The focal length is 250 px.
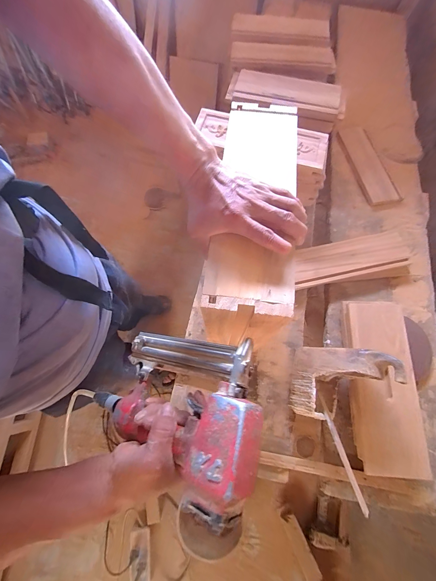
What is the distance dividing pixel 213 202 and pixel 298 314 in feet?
1.562

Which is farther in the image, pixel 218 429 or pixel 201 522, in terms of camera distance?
pixel 201 522

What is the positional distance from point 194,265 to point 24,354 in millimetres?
1185

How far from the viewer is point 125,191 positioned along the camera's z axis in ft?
5.756

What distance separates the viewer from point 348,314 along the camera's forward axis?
0.623m

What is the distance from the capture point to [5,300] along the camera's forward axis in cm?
23.5

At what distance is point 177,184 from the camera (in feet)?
5.430

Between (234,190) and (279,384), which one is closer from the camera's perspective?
(234,190)

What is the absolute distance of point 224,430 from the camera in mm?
241

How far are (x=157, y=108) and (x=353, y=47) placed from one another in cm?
166.0

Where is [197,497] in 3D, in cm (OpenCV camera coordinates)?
(-1.9, 19.2, 22.9)

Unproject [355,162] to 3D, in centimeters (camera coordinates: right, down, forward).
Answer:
(47.8, -44.5, 86.1)

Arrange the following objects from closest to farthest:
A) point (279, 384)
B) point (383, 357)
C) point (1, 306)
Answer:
point (1, 306) < point (383, 357) < point (279, 384)

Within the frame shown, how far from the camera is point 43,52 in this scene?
0.246 metres

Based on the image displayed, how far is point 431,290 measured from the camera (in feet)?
2.310

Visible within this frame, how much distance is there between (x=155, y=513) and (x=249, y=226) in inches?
49.62

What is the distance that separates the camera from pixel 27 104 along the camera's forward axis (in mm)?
1966

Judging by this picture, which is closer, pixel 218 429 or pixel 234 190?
pixel 218 429

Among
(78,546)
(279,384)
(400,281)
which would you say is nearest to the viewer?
(279,384)

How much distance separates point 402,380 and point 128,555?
1.192 metres

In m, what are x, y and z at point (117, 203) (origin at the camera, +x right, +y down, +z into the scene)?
(-0.696, -0.603, 1.720)

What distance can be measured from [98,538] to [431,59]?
8.768 feet

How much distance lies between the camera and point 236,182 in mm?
307
